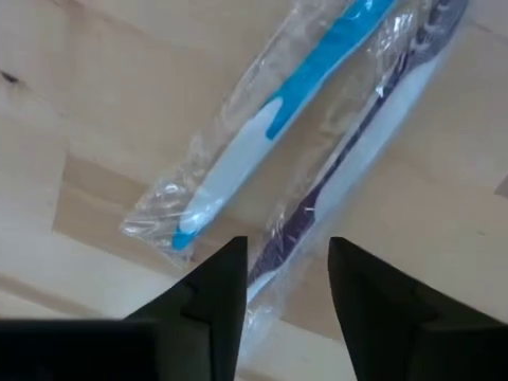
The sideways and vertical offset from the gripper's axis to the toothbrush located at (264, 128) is 0.8 cm left and 3.5 cm up.
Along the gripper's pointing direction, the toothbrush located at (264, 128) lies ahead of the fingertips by 2.3 cm.
